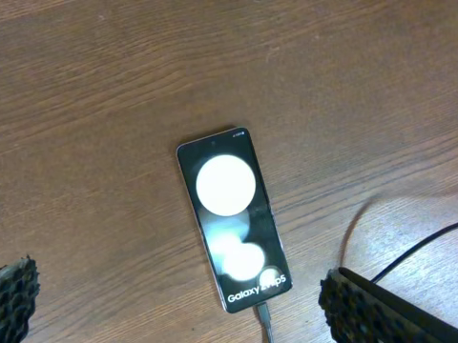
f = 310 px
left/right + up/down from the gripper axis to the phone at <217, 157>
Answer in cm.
Right by 2.8 centimeters and down by 4.1 centimeters.
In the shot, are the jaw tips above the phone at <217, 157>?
No.
